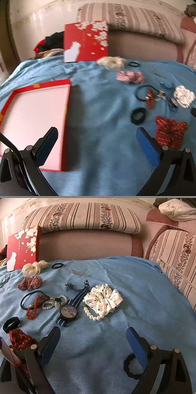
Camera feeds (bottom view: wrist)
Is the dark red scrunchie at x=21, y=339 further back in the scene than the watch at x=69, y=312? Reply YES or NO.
NO

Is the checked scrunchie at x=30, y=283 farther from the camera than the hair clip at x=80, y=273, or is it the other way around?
the hair clip

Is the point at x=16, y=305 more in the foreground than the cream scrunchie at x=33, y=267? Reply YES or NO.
YES

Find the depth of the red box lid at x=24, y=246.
about 31.8 centimeters

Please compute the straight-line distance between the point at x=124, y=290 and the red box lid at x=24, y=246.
about 52.8 centimeters

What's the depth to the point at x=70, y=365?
about 11.4 centimeters

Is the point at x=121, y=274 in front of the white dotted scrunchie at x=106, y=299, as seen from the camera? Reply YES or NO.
NO

